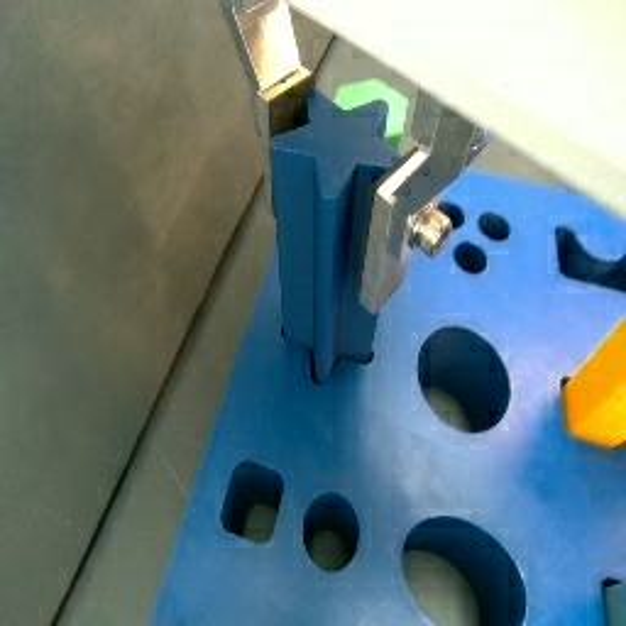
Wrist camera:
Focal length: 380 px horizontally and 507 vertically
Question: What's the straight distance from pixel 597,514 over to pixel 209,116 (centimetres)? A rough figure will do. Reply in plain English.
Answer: I'd say 29 cm.

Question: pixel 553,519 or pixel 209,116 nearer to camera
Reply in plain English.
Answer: Pixel 553,519 is closest.

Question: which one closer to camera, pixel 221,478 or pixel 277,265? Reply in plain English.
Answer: I'd say pixel 221,478.

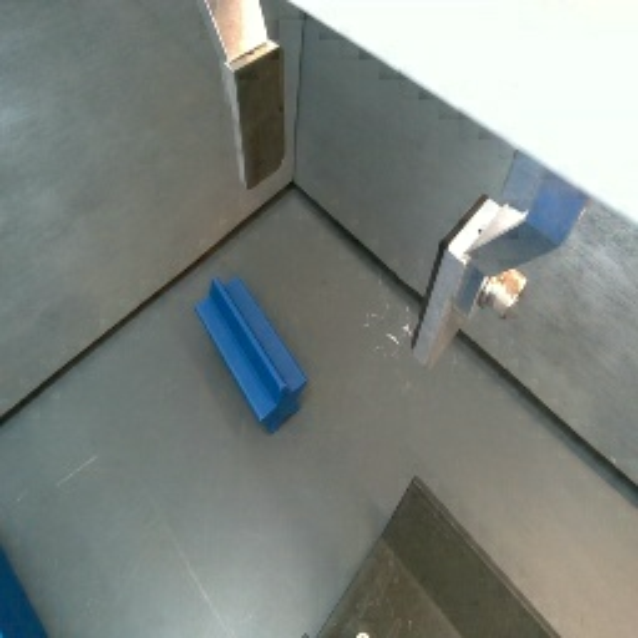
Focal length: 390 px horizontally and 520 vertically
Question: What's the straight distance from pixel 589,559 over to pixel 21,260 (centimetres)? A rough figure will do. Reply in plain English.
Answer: I'd say 44 cm.

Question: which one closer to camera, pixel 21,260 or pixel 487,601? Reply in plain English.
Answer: I'd say pixel 487,601.

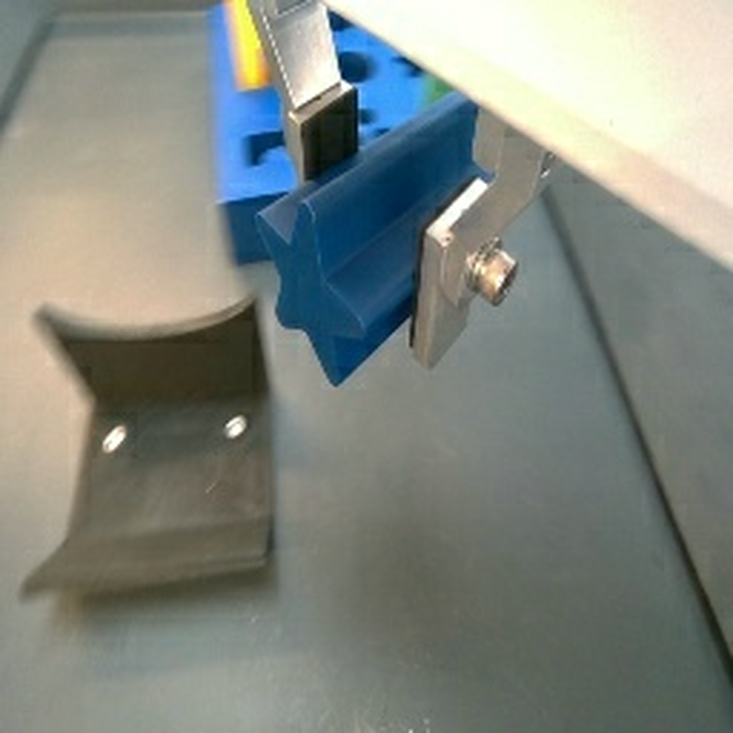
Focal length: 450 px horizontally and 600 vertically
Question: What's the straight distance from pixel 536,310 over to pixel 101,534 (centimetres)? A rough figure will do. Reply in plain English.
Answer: I'd say 32 cm.

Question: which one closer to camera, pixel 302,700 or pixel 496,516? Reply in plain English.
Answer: I'd say pixel 302,700.

